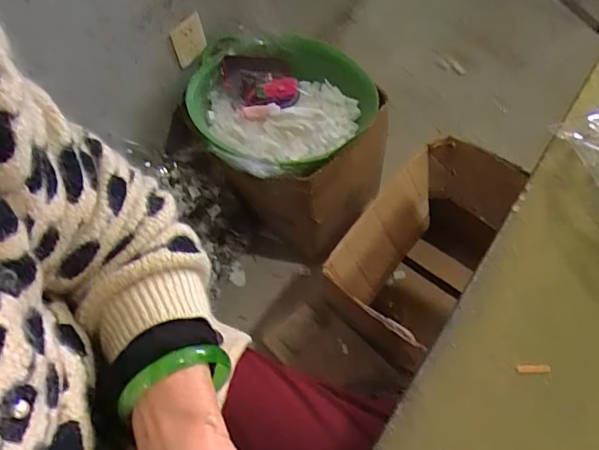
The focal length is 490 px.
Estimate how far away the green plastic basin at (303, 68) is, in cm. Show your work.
Edges: (184, 101), (379, 101)
Physical span ≈ 40.9 cm
Span in pixels = 379 - 184 = 195 px
Distance = focal length × physical span / span in pixels = 490 × 40.9 / 195 = 102.8 cm
